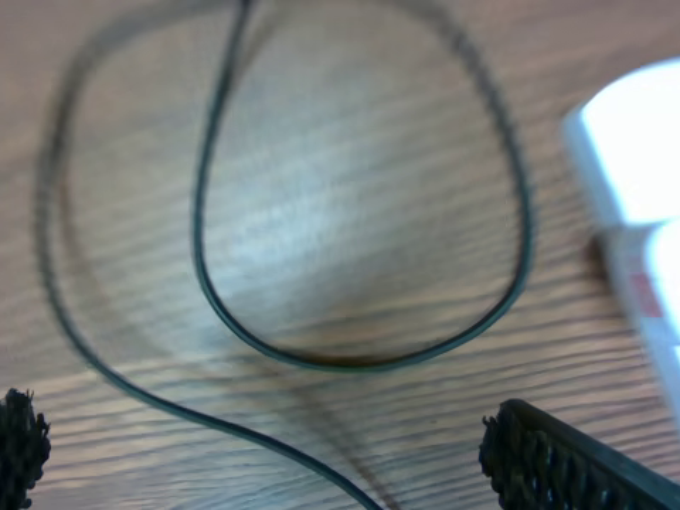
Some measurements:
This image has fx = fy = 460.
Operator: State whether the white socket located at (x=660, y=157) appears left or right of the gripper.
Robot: right
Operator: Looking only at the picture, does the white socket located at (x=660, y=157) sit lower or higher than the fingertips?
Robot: higher
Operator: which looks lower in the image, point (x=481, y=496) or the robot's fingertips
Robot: point (x=481, y=496)
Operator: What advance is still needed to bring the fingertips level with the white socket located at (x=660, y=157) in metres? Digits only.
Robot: 0.115
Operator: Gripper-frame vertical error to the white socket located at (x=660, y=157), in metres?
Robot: up by 0.029
